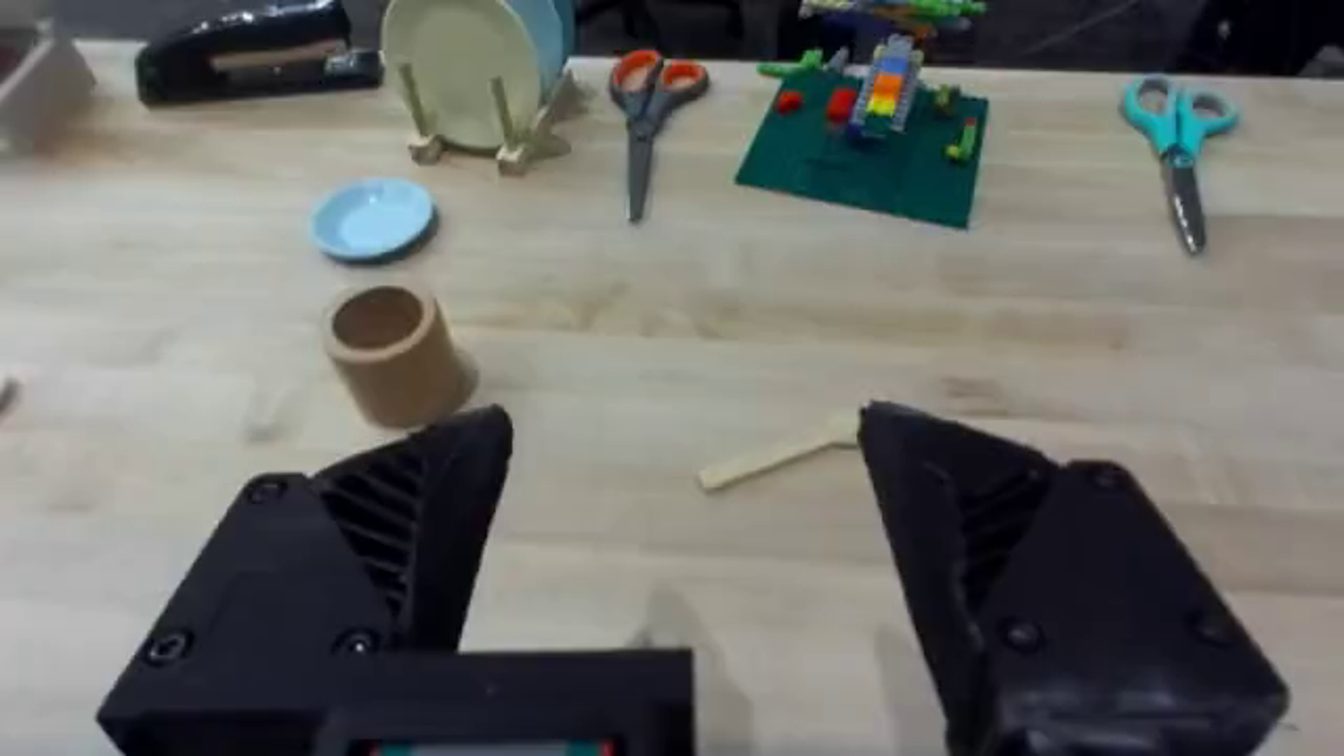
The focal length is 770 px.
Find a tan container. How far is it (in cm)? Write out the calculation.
Location: (395, 355)
Edges: (345, 383), (448, 326)
Apparent span = √((448 − 345)² + (383 − 326)²) = 118 px
Real span ≈ 5.8 cm
Depth = focal length × real span / apparent span = 770 × 5.8 / 118 = 37.8 cm
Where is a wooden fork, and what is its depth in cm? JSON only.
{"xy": [782, 456], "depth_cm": 39.2}
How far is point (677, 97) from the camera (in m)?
0.597
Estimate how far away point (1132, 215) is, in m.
0.509
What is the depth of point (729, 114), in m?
0.593
